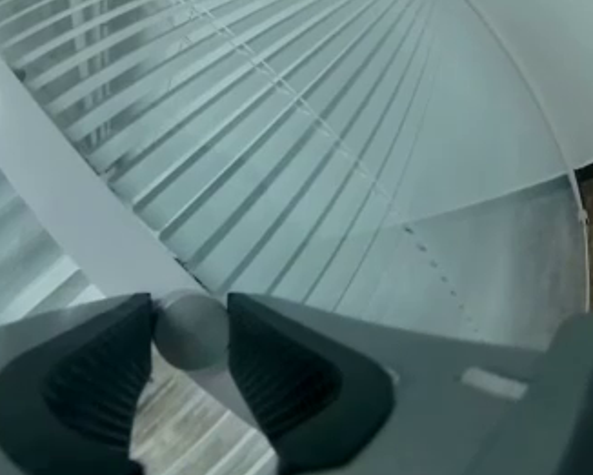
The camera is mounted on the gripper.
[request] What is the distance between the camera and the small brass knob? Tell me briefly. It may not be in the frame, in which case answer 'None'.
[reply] None
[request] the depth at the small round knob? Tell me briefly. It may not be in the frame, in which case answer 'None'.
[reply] Relative to the camera, the small round knob sits at a depth of 4.0 in.
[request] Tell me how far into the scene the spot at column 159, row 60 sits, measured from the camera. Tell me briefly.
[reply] Looking through the camera, the spot at column 159, row 60 is about 5.5 in away.
